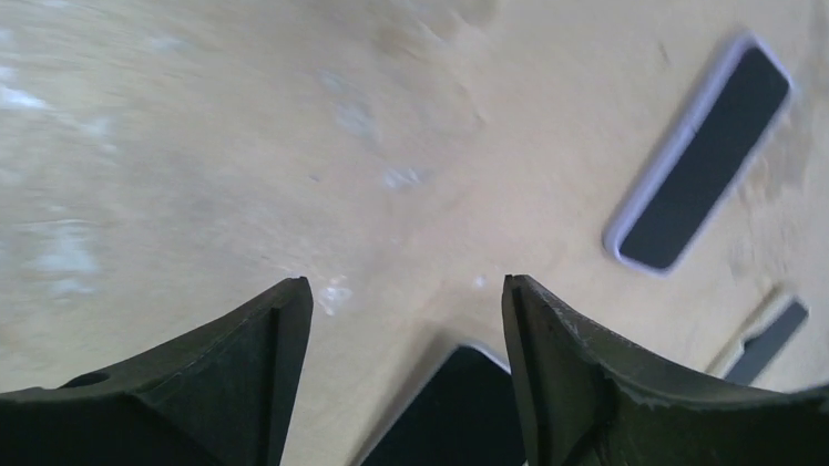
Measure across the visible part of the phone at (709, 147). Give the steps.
Physical span ≈ 15.3 cm
Edge pixels: (631, 266), (771, 53)
Span in pixels = √((771 - 631)² + (266 - 53)²) = 255 px
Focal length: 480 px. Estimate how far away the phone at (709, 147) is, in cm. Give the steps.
Distance = focal length · physical span / span in pixels = 480 · 15.3 / 255 = 28.8 cm
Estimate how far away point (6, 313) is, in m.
0.177
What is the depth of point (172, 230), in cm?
18.9
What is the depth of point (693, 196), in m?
0.303
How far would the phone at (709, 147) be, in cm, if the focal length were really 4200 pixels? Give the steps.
Distance = focal length · physical span / span in pixels = 4200 · 15.3 / 255 = 252.0 cm
